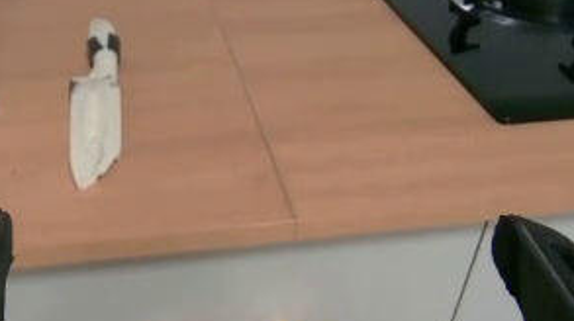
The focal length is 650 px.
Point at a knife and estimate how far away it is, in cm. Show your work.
Position in the image: (93, 89)
Endpoints: (71, 103), (120, 103)
Size in pixels = 120 - 71 = 49 px
Physical size ≈ 3.4 cm
Depth = focal length × physical size / size in pixels = 650 × 3.4 / 49 = 45.1 cm
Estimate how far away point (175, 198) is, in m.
0.383
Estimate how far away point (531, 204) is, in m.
0.378
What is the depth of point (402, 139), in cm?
42.4
